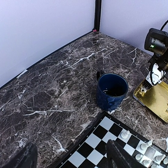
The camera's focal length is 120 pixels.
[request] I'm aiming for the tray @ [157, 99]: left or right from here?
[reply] Confirmed: right.
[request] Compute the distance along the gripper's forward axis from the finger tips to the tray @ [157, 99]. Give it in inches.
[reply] 9.7 in ahead.
